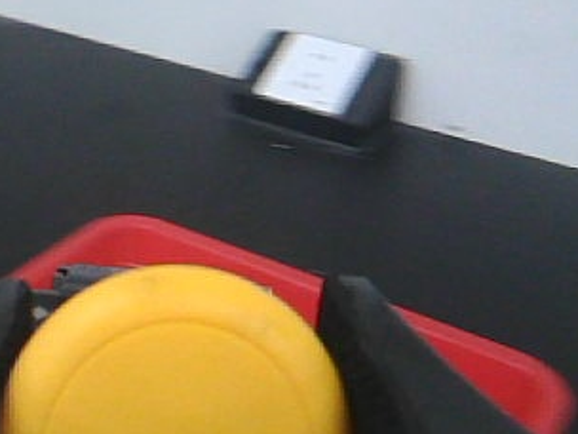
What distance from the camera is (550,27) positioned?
874 millimetres

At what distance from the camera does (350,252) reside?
742mm

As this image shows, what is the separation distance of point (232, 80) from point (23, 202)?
349mm

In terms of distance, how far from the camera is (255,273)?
643 millimetres

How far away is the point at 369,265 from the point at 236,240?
0.335 ft

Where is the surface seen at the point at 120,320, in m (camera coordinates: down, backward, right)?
(0.011, -0.098, -0.017)

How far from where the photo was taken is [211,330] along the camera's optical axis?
0.10 m

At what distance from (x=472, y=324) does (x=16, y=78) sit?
0.57m

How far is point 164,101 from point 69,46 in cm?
19.8

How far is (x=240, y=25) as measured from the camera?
1.02 m

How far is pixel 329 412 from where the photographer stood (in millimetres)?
102

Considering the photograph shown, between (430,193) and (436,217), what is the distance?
4.3 cm

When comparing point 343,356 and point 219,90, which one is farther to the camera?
point 219,90

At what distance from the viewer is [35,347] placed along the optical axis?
99mm

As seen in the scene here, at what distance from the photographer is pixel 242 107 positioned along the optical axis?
946 mm

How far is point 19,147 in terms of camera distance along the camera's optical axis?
0.84 meters

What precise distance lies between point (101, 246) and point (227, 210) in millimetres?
142

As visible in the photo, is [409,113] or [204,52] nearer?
[409,113]

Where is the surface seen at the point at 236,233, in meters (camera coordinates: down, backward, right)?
(0.013, -0.747, -0.041)

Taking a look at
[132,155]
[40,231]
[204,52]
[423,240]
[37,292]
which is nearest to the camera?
[37,292]

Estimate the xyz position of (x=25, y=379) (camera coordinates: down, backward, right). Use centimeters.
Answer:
(1.7, -9.6, -2.7)

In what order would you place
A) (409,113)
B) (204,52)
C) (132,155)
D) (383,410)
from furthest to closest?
(204,52) > (409,113) > (132,155) > (383,410)

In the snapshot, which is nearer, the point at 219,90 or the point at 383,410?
the point at 383,410
